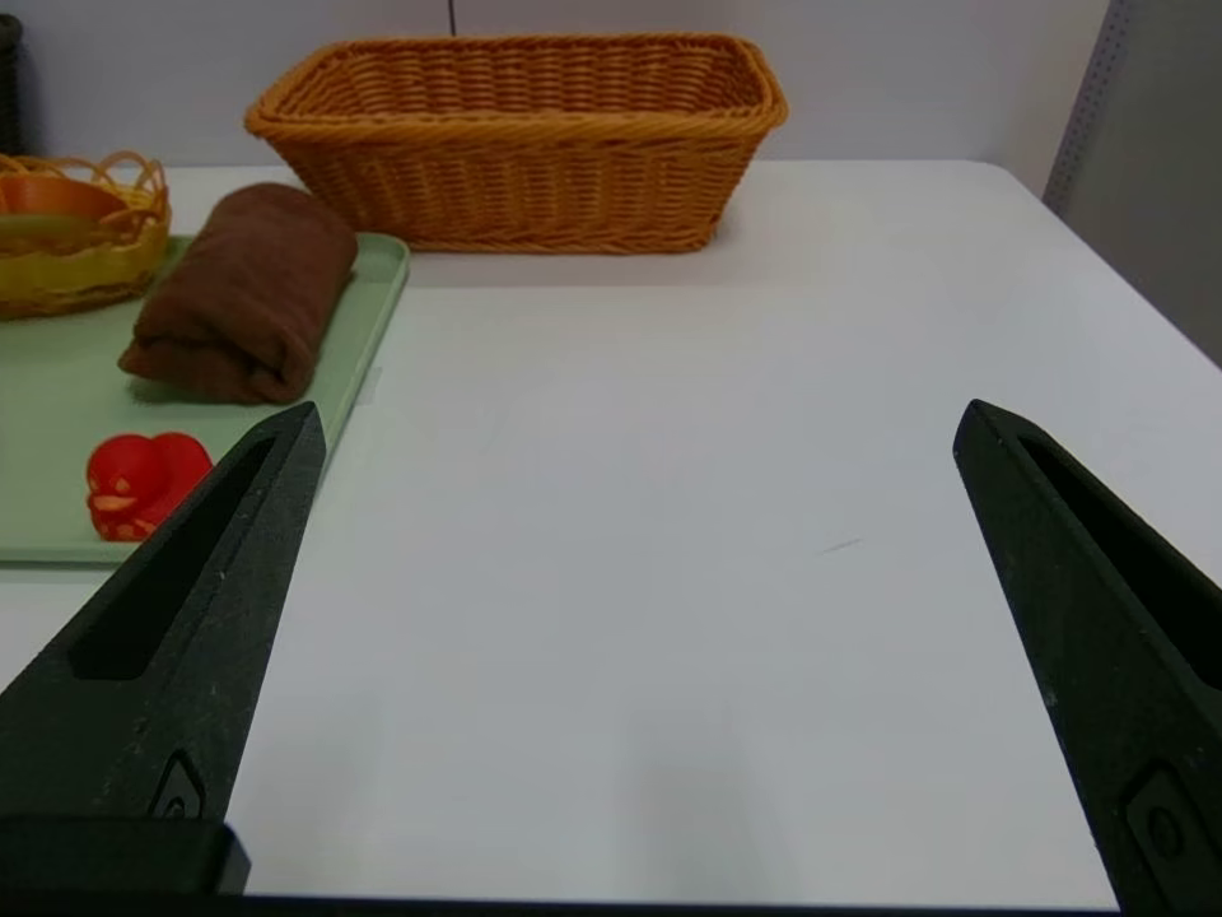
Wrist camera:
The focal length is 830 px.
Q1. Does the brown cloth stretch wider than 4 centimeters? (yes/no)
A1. Yes

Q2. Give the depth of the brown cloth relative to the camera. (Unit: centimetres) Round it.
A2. Roughly 34 centimeters

